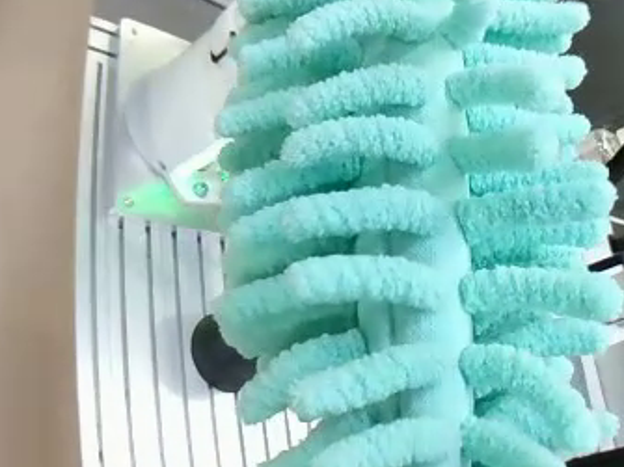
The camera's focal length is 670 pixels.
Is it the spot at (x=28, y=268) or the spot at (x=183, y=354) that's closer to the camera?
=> spot at (x=28, y=268)
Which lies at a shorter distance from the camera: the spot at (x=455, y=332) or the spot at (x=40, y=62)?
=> spot at (x=455, y=332)
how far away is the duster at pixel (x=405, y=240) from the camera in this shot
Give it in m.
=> 0.109
